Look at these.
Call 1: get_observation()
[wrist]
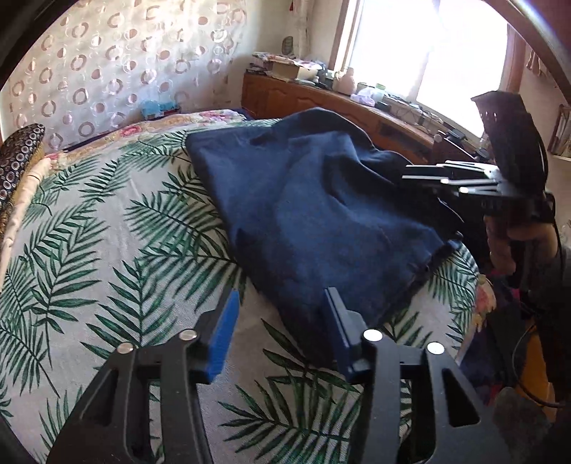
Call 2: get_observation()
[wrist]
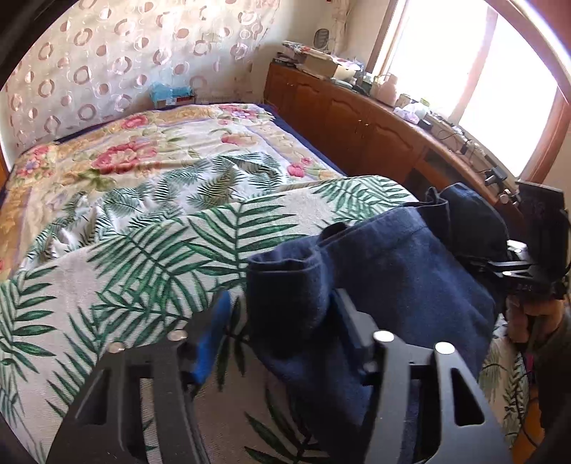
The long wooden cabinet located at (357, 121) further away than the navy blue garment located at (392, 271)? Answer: Yes.
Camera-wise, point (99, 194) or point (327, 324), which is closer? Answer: Point (327, 324).
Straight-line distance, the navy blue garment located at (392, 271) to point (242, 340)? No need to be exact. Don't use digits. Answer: Ten centimetres.
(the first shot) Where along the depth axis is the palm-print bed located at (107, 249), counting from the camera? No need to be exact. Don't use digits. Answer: Fourteen centimetres.
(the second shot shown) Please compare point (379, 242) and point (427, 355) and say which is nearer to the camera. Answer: Point (427, 355).
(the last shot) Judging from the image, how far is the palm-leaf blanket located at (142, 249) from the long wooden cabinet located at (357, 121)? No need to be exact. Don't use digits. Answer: One hundred forty centimetres.
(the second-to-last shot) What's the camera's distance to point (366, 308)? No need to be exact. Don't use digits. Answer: Fourteen centimetres.
